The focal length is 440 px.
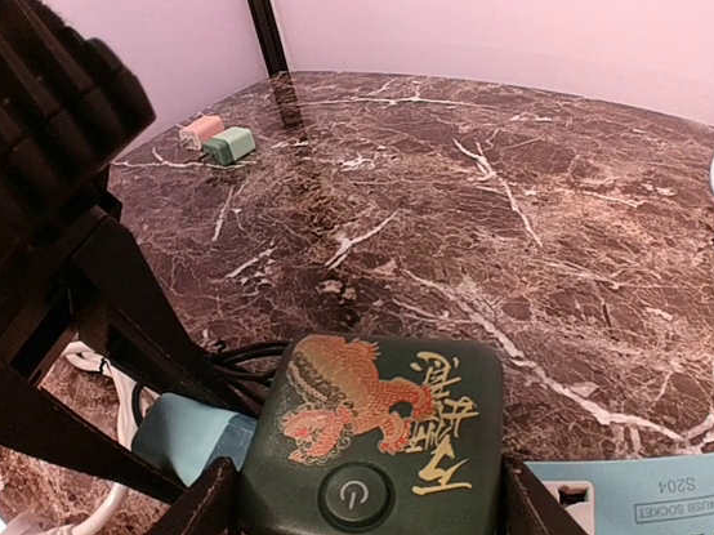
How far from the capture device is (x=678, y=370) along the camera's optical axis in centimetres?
17.0

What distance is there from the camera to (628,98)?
416mm

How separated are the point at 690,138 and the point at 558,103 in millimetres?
149

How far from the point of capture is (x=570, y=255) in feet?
0.81

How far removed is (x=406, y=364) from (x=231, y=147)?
39.6cm

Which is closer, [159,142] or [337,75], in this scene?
[159,142]

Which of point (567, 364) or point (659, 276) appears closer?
point (567, 364)

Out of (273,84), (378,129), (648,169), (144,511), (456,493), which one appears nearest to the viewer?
(456,493)

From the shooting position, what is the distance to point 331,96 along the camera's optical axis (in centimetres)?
56.0

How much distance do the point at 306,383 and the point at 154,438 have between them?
0.06 meters

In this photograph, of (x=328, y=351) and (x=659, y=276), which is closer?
(x=328, y=351)

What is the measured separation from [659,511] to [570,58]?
49.1 cm

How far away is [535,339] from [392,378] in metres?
0.14

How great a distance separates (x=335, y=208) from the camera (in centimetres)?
33.8

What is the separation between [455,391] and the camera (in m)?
0.09

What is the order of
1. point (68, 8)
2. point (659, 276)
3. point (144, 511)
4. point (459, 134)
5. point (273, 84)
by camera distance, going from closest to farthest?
1. point (144, 511)
2. point (659, 276)
3. point (459, 134)
4. point (68, 8)
5. point (273, 84)

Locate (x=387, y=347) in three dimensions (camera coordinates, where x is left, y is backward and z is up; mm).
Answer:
(-7, -104, -19)

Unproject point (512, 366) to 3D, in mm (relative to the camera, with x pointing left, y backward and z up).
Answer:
(-74, -198, -48)

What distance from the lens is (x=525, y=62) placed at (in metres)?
0.48

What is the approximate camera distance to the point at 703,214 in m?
0.24

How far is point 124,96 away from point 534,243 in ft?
0.84

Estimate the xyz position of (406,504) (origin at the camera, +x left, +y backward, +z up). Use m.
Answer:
(-0.009, -0.078, -0.046)

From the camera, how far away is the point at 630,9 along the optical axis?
353mm
